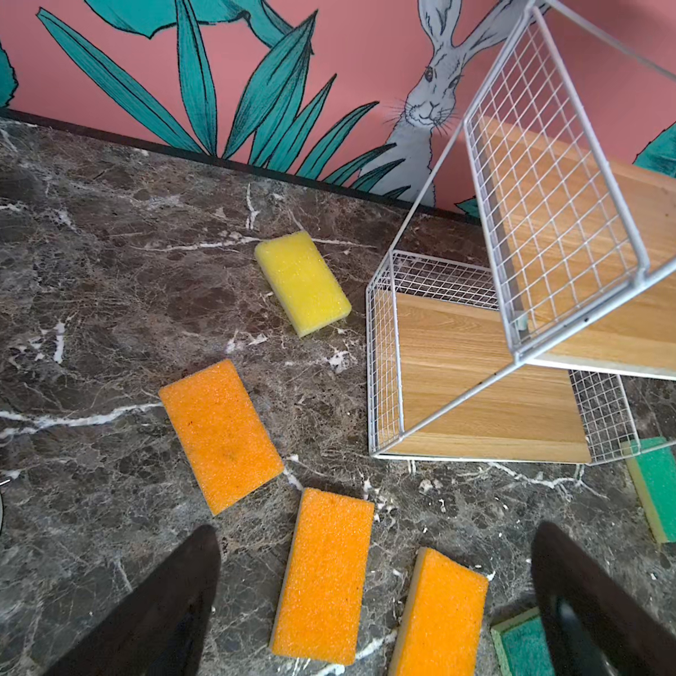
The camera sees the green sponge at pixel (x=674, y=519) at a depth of 48.3 cm.
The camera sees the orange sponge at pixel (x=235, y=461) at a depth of 34.1 cm.
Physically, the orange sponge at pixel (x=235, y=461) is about 11.4 cm in length.
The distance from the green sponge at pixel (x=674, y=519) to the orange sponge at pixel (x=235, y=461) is 54.0 cm.
